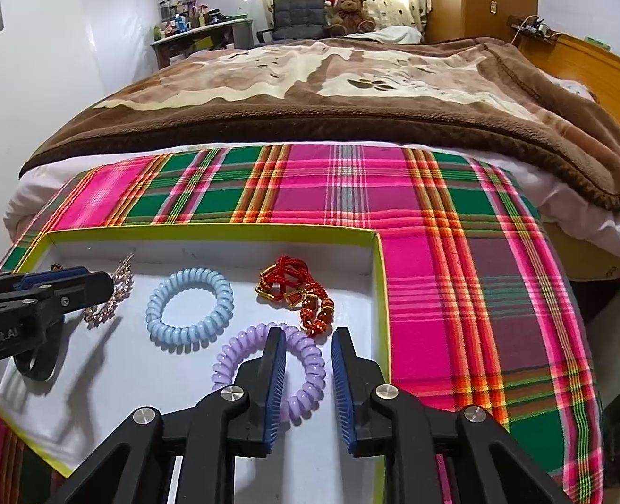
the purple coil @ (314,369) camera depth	12 cm.
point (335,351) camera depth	11 cm.
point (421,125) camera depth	36 cm.
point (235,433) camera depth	6 cm.
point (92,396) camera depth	12 cm.
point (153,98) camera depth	64 cm.
